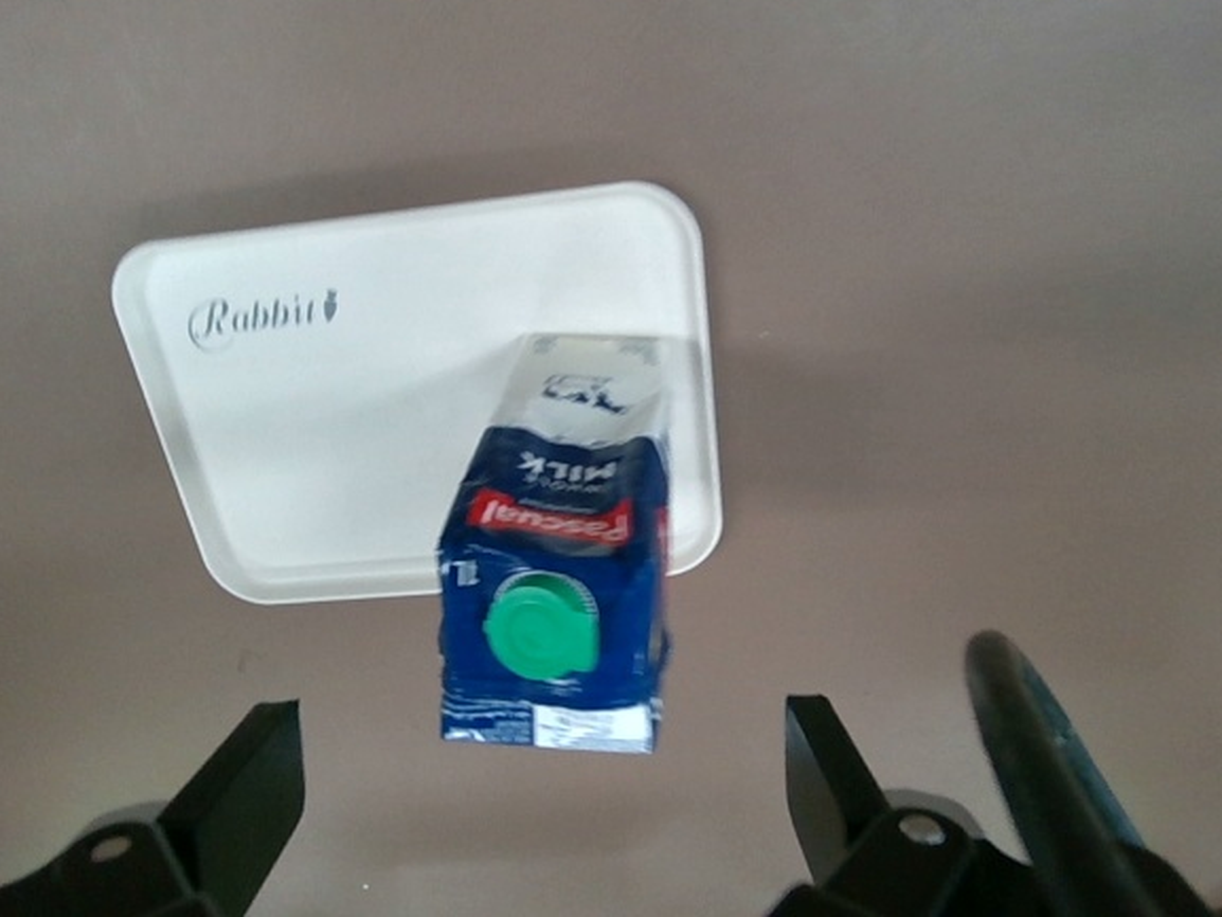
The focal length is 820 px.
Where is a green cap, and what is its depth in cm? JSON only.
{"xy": [543, 615], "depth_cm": 24.8}
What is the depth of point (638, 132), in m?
0.393
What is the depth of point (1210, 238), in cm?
39.4
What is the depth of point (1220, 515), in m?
0.451
